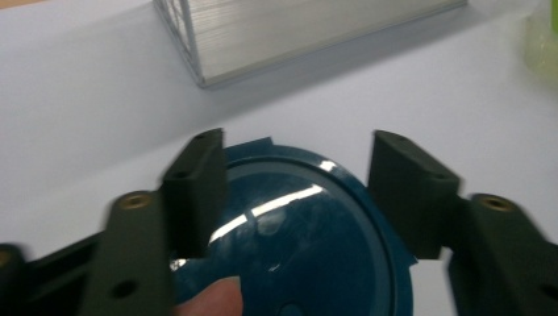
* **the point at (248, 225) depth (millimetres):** 162
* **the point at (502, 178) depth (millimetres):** 269
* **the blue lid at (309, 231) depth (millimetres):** 164
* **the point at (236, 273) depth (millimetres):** 153
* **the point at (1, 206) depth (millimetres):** 215
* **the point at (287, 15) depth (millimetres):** 335
